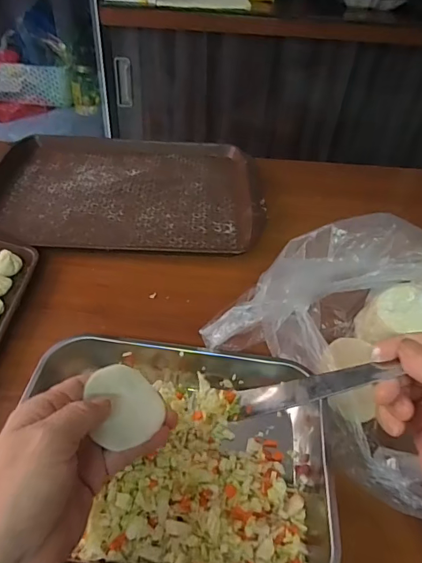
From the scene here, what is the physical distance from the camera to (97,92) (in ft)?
4.52

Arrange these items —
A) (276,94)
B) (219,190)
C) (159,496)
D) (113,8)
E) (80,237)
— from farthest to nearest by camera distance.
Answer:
(276,94) > (113,8) > (219,190) > (80,237) > (159,496)

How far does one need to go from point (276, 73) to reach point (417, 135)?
548 mm

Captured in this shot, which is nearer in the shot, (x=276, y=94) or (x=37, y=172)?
(x=37, y=172)

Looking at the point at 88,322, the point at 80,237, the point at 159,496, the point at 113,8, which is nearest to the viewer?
the point at 159,496

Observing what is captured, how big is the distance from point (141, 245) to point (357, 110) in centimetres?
114.1

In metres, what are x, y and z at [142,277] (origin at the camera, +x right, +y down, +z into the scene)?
(-0.084, -0.006, 0.524)

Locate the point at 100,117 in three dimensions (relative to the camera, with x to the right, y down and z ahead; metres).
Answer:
(-0.370, -0.552, 1.419)

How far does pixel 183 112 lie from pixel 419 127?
2.588 feet

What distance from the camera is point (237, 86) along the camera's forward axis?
1333 mm

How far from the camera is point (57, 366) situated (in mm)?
386

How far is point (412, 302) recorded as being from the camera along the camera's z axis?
1.380 ft

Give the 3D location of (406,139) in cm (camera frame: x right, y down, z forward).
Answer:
(65.0, -47.6, 142.0)

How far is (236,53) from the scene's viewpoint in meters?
1.27

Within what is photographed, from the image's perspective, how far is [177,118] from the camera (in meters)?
1.38

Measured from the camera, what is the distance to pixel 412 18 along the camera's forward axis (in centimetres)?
125.7

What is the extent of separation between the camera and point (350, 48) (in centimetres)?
122.1

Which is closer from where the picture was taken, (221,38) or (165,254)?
(165,254)

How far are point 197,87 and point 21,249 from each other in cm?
101.4

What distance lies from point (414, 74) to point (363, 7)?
0.822 feet

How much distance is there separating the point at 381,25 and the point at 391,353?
51.99 inches

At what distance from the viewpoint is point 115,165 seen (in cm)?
71.3

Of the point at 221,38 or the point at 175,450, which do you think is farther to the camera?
the point at 221,38
